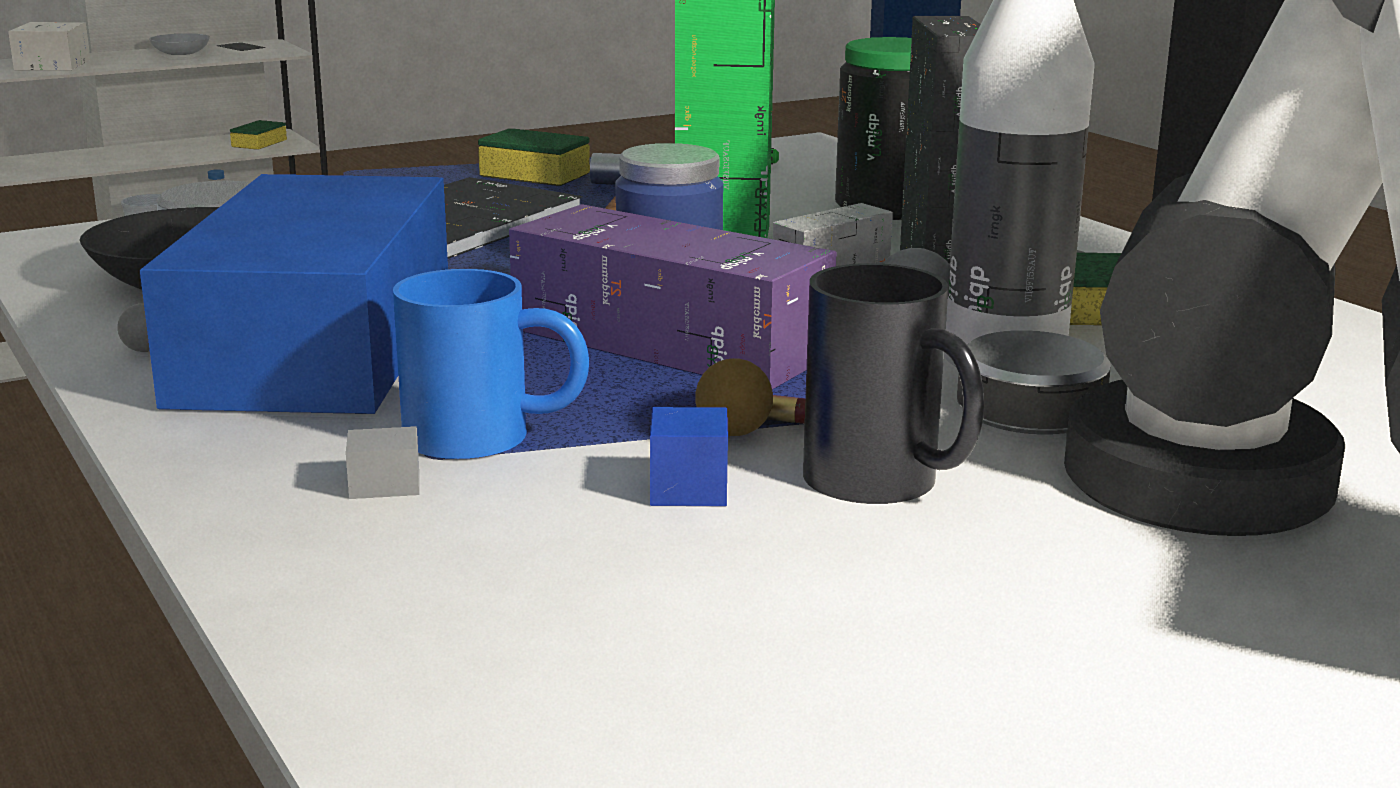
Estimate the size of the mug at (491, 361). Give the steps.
True size ≈ 10.0 cm
Edge pixels: (398, 367), (588, 355)
Apparent size = √((588 − 398)² + (367 − 355)²) = 190 px
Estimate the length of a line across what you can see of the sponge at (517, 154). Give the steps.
True size ≈ 10.0 cm
Edge pixels: (478, 150), (589, 163)
Apparent size = √((589 − 478)² + (163 − 150)²) = 112 px
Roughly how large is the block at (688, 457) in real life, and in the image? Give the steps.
True size ≈ 5.0 cm
Edge pixels: (688, 407), (688, 505)
Apparent size = 505 − 407 = 98 px
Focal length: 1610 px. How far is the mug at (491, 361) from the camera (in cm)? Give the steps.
Depth = focal length × true size / apparent size = 1610 × 10.0 / 190 = 84.7 cm
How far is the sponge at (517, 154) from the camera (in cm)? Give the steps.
Depth = focal length × true size / apparent size = 1610 × 10.0 / 112 = 143.8 cm
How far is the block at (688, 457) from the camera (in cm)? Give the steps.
Depth = focal length × true size / apparent size = 1610 × 5.0 / 98 = 82.1 cm
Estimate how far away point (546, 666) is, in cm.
66.1
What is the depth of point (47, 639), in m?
2.004
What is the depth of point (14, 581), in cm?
214.6
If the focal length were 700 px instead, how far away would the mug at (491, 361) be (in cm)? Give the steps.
Depth = focal length × true size / apparent size = 700 × 10.0 / 190 = 36.8 cm
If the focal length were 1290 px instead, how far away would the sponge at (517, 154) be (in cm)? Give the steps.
Depth = focal length × true size / apparent size = 1290 × 10.0 / 112 = 115.2 cm
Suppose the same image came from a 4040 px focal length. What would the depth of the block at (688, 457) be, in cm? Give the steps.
Depth = focal length × true size / apparent size = 4040 × 5.0 / 98 = 206.1 cm
